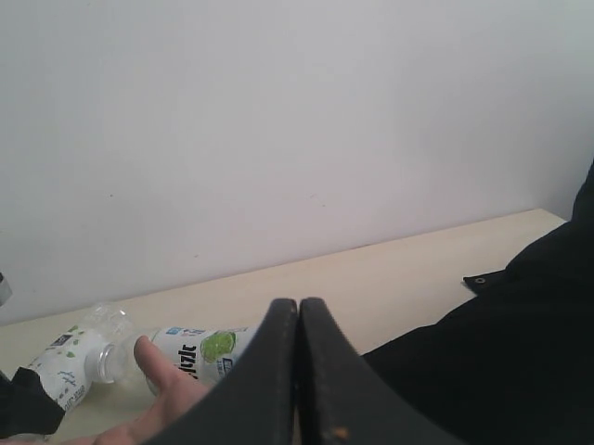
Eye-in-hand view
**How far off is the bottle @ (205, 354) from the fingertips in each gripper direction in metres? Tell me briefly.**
Roughly 0.081 metres left, 0.200 metres down and 0.243 metres forward.

